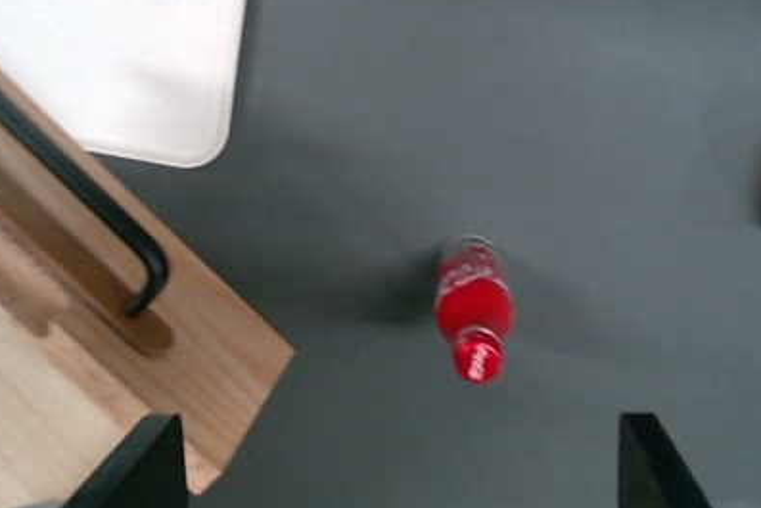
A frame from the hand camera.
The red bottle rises 190 millimetres from the tabletop.
